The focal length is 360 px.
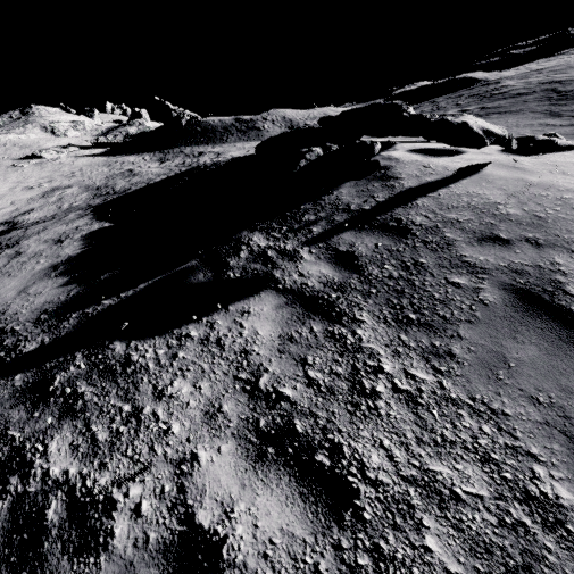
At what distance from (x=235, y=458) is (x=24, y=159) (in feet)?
141

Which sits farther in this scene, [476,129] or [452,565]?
[476,129]

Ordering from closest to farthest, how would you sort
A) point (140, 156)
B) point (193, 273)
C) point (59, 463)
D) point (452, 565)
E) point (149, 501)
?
point (452, 565) < point (149, 501) < point (59, 463) < point (193, 273) < point (140, 156)

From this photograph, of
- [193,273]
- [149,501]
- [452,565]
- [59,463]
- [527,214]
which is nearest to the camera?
[452,565]

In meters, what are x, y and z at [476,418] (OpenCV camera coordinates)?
(1.63, 1.15, 3.21)

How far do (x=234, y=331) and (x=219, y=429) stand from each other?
1.30m

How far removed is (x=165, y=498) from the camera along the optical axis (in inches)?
102

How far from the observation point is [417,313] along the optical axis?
436cm

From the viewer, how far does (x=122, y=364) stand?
12.2ft

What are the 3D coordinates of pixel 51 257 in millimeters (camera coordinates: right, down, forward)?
(-5354, -662, 7963)

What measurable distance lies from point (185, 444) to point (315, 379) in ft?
4.43

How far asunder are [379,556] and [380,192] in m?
5.92

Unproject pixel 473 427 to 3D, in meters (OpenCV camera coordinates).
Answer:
(1.57, 1.20, 3.14)

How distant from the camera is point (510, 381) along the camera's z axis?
137 inches

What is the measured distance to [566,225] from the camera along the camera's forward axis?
5.22 meters

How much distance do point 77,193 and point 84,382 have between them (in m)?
21.8

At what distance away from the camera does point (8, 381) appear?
12.2 ft

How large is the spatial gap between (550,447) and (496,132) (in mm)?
4584

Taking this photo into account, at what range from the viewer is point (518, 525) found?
250cm

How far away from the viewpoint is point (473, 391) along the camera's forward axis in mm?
3455

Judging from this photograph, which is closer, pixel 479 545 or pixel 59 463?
pixel 479 545

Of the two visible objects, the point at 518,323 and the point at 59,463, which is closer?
the point at 59,463

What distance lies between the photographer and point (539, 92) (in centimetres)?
1656
